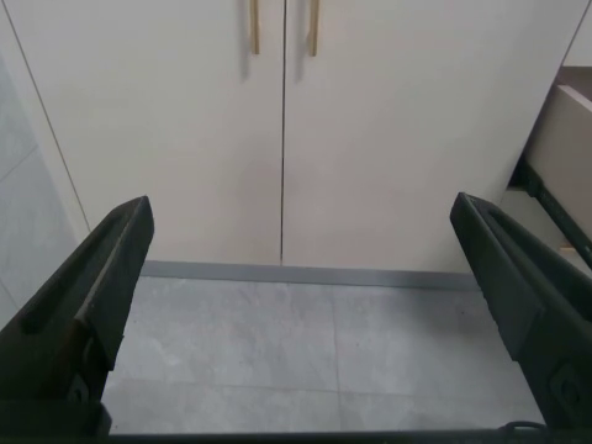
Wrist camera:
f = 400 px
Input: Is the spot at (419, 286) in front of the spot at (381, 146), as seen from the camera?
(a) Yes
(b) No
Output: b
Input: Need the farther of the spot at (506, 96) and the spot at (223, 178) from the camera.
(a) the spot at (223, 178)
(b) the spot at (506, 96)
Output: a
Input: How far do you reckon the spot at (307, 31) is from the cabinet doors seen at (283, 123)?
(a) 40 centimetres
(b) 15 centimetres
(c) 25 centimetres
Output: b
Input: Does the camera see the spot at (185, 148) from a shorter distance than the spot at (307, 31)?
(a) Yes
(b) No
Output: b
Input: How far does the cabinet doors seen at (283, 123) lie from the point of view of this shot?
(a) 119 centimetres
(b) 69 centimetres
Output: b
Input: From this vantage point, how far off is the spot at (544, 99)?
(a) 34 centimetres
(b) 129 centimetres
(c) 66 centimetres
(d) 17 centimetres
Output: c
